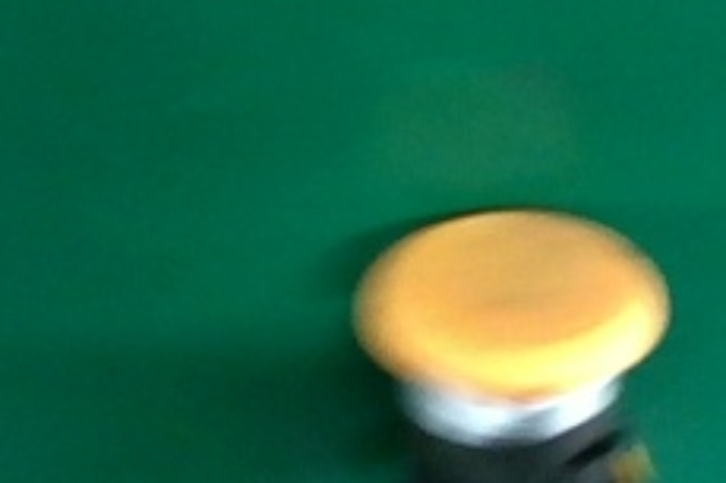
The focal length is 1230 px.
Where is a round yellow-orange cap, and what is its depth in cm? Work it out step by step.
Pixel: (525, 304)
Edge pixels: (512, 213), (512, 399)
Apparent span = 399 - 213 = 186 px
Actual span ≈ 2.8 cm
Depth = focal length * actual span / apparent span = 1230 * 2.8 / 186 = 18.5 cm
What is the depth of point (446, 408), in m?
0.185
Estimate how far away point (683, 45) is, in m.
0.173
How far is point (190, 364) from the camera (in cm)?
19.5
